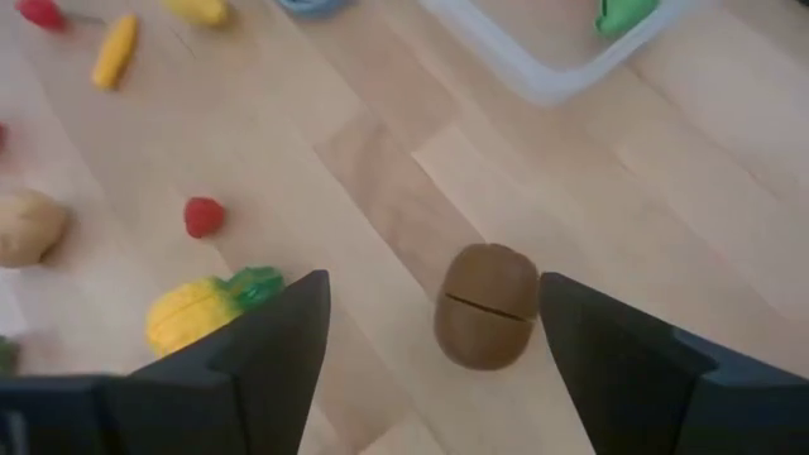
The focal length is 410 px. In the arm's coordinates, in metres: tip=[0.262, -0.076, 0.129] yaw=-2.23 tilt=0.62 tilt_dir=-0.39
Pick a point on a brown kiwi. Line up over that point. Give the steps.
Brown kiwi: pixel (487, 305)
Where the gripper would land: (461, 309)
Offset right in the image ≈ 0.012 m
Offset up in the image ≈ 0.002 m
Image right, in the arm's axes = (cos(yaw), sin(yaw)) = (cos(-2.23), sin(-2.23)) = (-0.612, -0.790)
Image up, in the arm's axes = (-sin(yaw), cos(yaw)) = (0.790, -0.612)
Move = offset right × image right + offset up × image up = 0.012 × (-0.612, -0.790) + 0.002 × (0.790, -0.612) = (-0.006, -0.011) m
New position = tip + move = (0.262, -0.076) + (-0.006, -0.011) = (0.256, -0.087) m
Distance to move = √((-0.006)² + (-0.011)²) = 0.013 m
Lined up before the move (within 0.02 m)? 0.013 < 0.02, so yes
